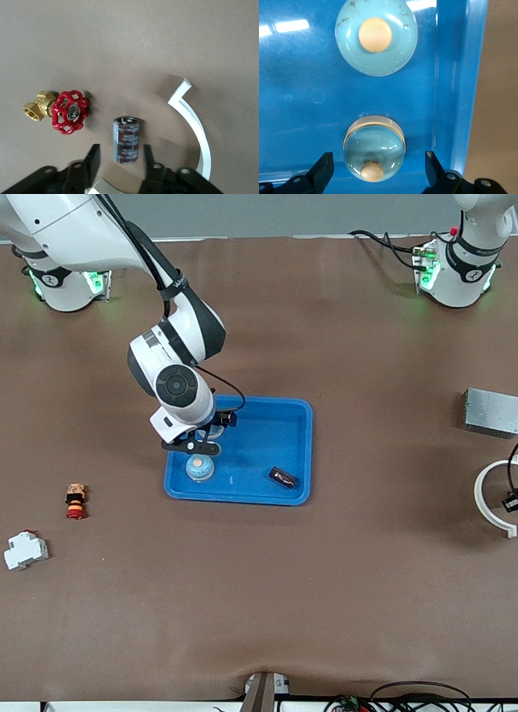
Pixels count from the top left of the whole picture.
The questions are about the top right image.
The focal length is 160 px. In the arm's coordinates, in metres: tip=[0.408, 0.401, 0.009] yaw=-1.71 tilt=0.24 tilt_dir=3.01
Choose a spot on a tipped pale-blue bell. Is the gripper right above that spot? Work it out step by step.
Tipped pale-blue bell: pixel (374, 149)
Spot straight below the gripper: (379, 154)
Offset right in the picture ≈ -0.002 m
Offset up in the picture ≈ 0.025 m
Picture right, in the arm's axes = (cos(yaw), sin(yaw)) = (cos(-1.71), sin(-1.71)) = (-0.139, -0.990)
Picture up, in the arm's axes = (-sin(yaw), cos(yaw)) = (0.990, -0.139)
Move = offset right · picture right + offset up · picture up = -0.002 · (-0.139, -0.990) + 0.025 · (0.990, -0.139) = (0.025, -0.001) m
Goal = tip + move = (0.408, 0.401) + (0.025, -0.001) = (0.433, 0.400) m
Length of the move = √(0.025² + (-0.001)²) = 0.025 m
Lined up (within 0.02 m)? 0.025 ≥ 0.02, so no
